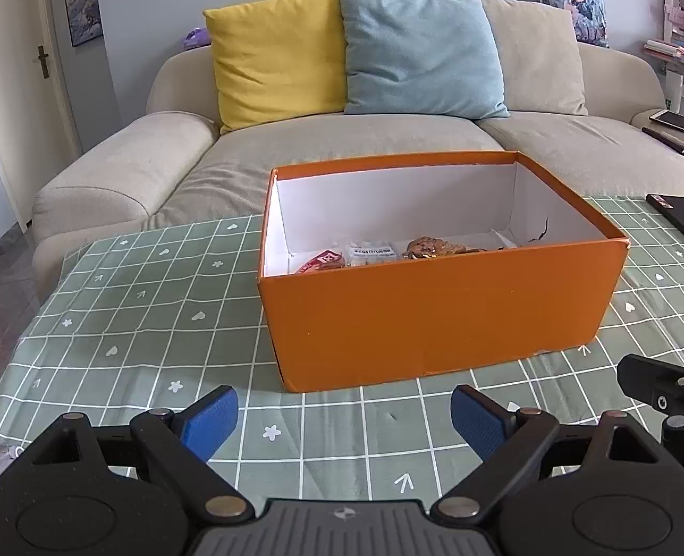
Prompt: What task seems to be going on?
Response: Probably picking or placing packaged items

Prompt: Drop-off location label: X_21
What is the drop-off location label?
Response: X_21

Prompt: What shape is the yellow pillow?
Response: The yellow pillow is roughly square.

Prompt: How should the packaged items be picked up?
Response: Gently, without crushing them

Prompt: Please determine how far apart the orange box at x=440, y=308 and point x=23, y=188 are.
Response: 2547 mm

